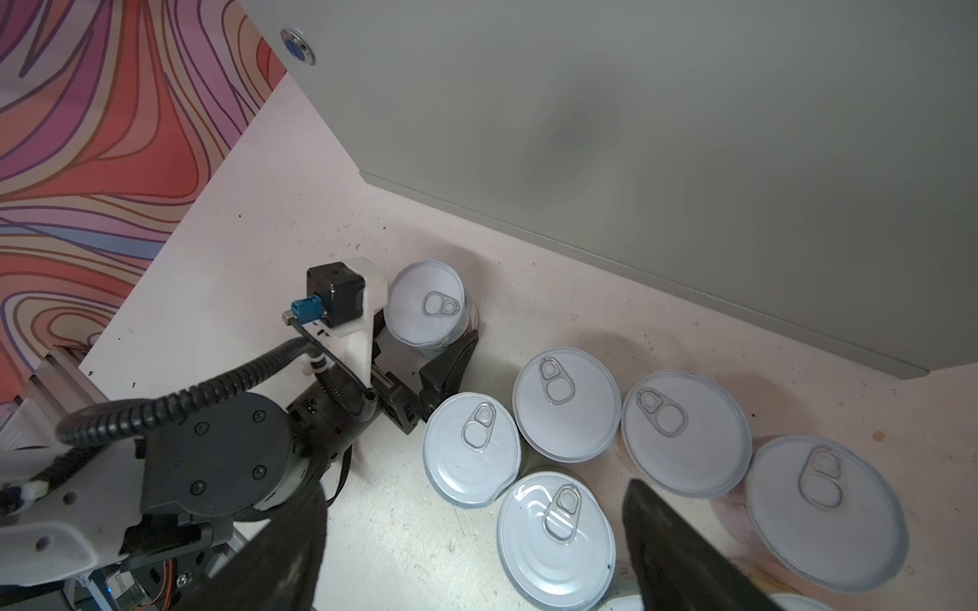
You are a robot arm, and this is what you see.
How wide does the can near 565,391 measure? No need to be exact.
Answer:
7 centimetres
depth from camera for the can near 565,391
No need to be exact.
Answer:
25 centimetres
